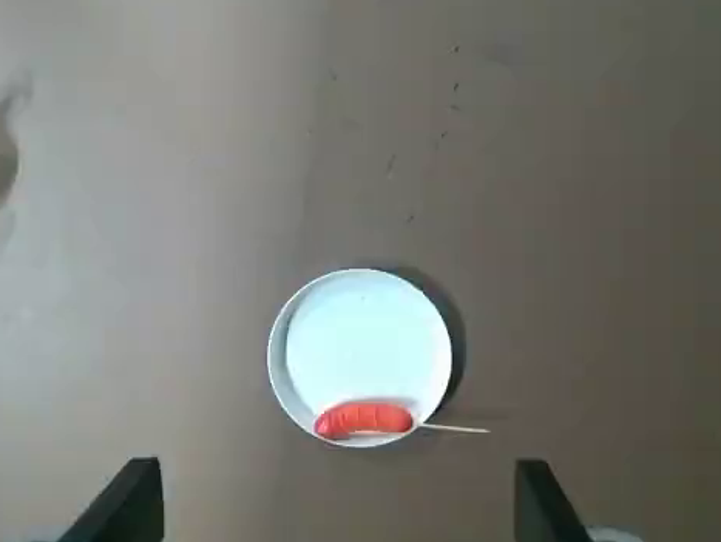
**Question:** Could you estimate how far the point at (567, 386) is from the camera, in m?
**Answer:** about 0.618 m

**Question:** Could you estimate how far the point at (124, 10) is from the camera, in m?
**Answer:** about 0.576 m

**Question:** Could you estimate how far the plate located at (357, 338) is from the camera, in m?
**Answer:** about 0.612 m

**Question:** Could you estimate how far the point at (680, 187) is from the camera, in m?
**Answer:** about 0.586 m

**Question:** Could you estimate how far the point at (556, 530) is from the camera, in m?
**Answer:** about 0.107 m

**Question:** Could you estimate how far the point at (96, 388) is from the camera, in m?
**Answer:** about 0.631 m

